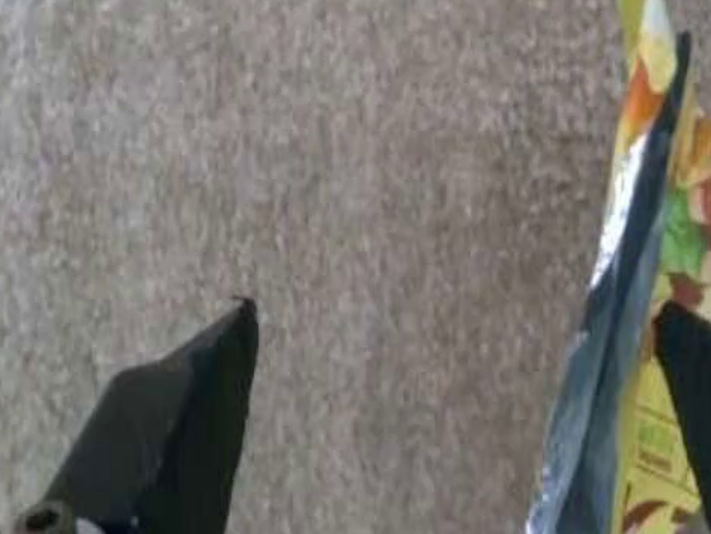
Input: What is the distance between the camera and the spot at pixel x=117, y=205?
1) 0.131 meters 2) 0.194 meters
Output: 2) 0.194 meters
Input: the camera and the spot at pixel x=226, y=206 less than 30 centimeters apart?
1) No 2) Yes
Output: 2) Yes
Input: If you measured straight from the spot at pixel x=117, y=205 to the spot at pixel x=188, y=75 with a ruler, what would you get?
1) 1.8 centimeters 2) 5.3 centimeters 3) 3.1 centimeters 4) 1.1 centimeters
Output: 3) 3.1 centimeters
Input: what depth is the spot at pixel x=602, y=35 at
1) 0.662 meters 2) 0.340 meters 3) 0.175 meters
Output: 3) 0.175 meters
